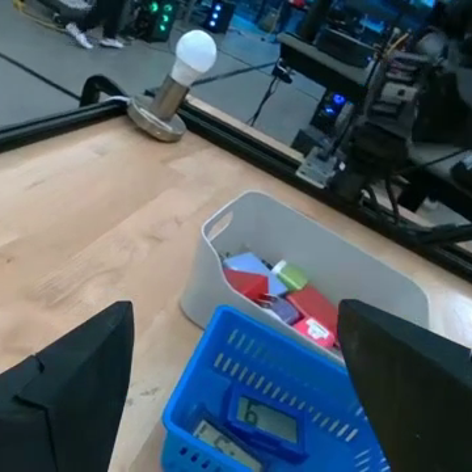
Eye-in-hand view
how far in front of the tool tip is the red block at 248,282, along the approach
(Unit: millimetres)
230 millimetres.
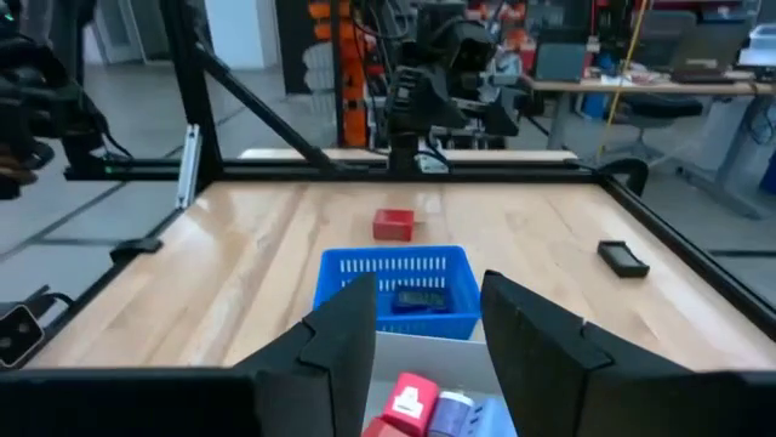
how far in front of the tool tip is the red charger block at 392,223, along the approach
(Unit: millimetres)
397 millimetres.
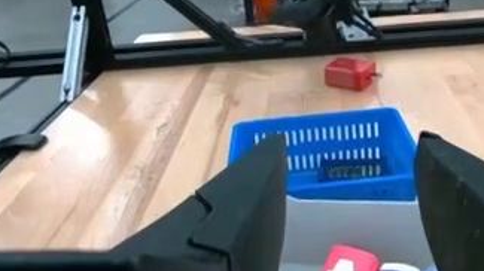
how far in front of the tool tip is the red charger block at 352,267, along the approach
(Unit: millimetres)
141 millimetres.
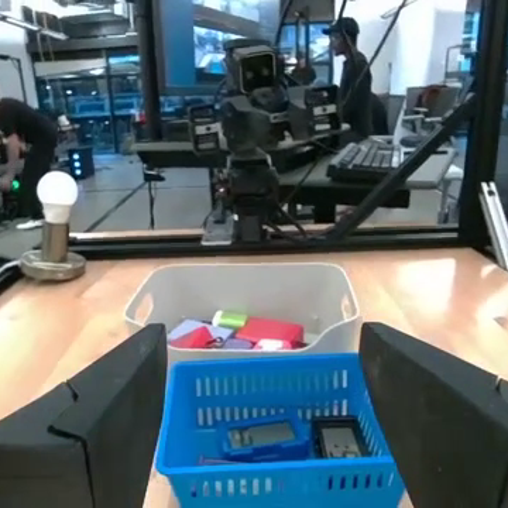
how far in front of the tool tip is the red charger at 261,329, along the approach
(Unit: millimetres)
304 millimetres.
